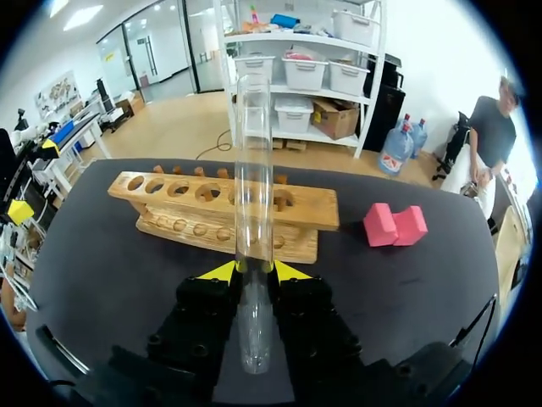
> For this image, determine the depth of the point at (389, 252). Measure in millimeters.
around 181 millimeters
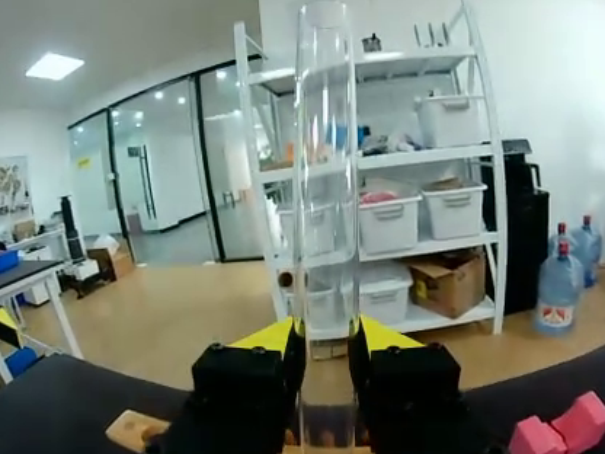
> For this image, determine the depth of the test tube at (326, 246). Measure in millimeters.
around 83 millimeters
